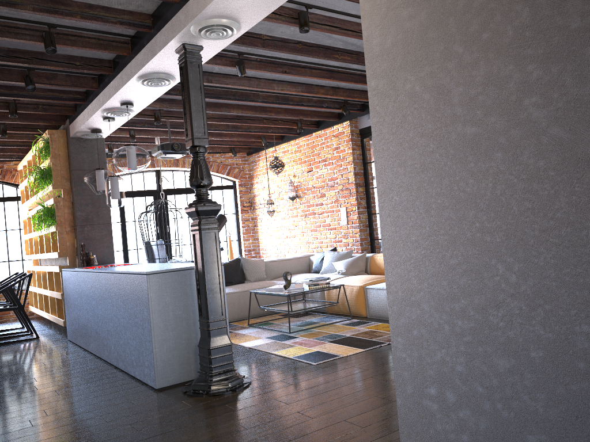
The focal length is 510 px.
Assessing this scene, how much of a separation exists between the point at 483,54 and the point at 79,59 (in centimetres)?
389

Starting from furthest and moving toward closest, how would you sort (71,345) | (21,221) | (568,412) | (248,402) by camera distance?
(21,221)
(71,345)
(248,402)
(568,412)

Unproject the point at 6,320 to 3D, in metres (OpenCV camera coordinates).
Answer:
(-4.77, 1.59, 8.43)

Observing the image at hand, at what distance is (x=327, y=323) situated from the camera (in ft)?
17.6

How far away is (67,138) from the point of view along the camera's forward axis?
6.25 meters

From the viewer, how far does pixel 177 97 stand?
6001mm

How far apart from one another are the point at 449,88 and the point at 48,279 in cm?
657

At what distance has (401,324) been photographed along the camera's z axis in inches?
76.2

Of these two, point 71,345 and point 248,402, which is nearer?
point 248,402

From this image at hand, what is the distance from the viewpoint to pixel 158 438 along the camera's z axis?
2701 mm

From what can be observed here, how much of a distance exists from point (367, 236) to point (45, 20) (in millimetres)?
5017

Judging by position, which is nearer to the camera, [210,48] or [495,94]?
[495,94]

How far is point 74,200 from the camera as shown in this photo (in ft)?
20.3

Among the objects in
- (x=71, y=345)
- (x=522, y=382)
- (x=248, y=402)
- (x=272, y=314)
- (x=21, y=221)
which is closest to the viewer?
(x=522, y=382)

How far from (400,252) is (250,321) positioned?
444cm

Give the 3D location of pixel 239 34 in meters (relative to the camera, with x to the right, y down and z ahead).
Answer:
(-0.38, -1.31, 3.51)

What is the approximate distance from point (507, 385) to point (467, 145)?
76 centimetres

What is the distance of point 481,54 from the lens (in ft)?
5.20

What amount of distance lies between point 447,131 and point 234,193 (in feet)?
27.6

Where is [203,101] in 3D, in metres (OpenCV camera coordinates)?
(-0.64, -0.86, 3.59)

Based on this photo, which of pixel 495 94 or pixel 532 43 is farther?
pixel 495 94

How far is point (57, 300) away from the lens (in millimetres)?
6507

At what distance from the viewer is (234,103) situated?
21.3 feet
